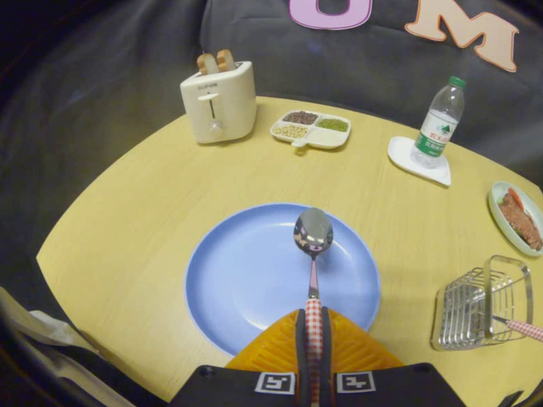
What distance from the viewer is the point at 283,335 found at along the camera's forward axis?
10.1cm

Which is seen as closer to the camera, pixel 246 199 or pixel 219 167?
pixel 246 199

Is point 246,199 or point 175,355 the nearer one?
point 175,355

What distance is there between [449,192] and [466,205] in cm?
4.2

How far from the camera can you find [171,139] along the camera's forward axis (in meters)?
0.497

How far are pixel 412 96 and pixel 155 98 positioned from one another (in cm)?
87.5

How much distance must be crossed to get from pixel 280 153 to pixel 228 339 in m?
0.348

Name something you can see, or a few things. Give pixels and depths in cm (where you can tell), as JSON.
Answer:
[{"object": "light wooden table", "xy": [146, 201], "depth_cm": 35.7}, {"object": "divided snack tray", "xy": [311, 130], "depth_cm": 43.7}, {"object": "matching checked handle", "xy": [535, 333]}, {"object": "oval food dish", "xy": [519, 218]}, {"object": "cream toaster", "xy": [218, 102], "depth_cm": 36.4}, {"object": "round pale-blue plate", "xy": [242, 277], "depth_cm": 24.0}]

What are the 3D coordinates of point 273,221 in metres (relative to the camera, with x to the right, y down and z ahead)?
(0.002, 0.025, 0.283)

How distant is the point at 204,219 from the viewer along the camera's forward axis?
0.315m

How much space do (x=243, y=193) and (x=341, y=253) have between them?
179 mm

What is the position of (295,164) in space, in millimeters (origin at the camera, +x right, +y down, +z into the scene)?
(40, -77, 384)

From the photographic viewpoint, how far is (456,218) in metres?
0.276

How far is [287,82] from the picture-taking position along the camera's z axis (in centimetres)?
62.9

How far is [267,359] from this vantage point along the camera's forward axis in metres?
0.079

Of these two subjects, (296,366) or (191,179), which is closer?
(296,366)

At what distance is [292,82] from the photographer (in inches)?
24.54

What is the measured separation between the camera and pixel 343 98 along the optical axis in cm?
59.2
